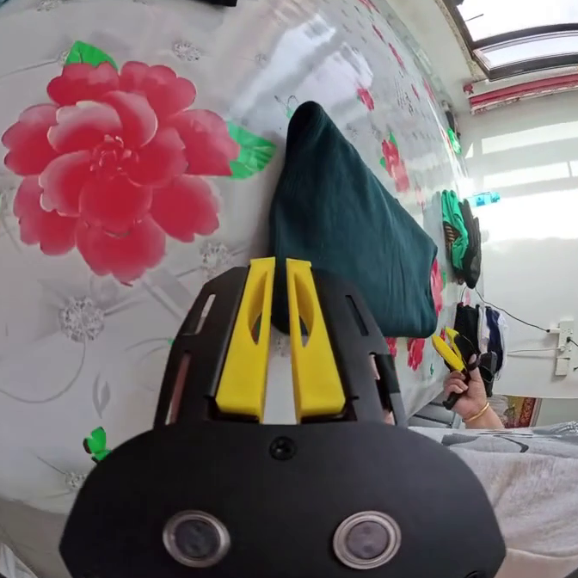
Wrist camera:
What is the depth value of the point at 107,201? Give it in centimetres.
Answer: 13.9 centimetres
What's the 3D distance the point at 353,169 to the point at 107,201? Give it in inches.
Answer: 10.5 inches
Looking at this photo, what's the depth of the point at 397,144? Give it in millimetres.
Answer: 504 millimetres
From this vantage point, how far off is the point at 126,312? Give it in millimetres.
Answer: 153 millimetres
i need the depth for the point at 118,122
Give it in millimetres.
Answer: 134 millimetres
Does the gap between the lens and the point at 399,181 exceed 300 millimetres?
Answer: yes
